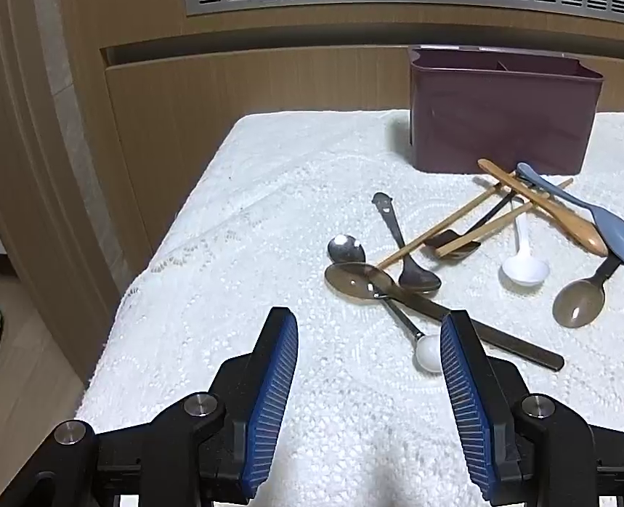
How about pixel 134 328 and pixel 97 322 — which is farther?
pixel 97 322

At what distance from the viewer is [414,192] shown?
388mm

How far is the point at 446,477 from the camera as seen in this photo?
0.624 feet

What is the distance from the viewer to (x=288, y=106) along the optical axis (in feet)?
1.822

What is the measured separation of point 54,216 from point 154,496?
602 mm

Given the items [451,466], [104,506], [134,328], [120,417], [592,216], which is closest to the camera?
[104,506]

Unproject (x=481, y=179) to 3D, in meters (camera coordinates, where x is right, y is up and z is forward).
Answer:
(0.161, 0.068, 0.398)

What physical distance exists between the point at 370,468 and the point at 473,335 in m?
0.129

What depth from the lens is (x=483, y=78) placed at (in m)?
0.343

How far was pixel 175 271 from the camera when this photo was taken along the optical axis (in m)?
0.326

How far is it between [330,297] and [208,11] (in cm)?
40.2

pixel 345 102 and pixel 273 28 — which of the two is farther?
pixel 345 102

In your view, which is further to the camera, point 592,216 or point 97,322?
point 97,322

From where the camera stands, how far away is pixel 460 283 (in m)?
0.295

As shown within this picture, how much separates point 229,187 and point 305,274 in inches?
5.68

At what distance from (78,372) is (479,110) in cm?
84.4

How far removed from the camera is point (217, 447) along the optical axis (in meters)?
0.076

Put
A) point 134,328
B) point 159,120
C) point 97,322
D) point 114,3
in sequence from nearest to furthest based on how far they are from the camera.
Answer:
point 134,328, point 114,3, point 159,120, point 97,322

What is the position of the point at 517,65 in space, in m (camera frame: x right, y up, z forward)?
(0.210, 0.192, 0.396)

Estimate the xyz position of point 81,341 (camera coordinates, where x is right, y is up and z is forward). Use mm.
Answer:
(-417, -166, 722)

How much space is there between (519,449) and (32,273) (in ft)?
2.428

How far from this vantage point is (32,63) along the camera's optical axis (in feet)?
1.479

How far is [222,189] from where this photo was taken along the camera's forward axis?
413 mm
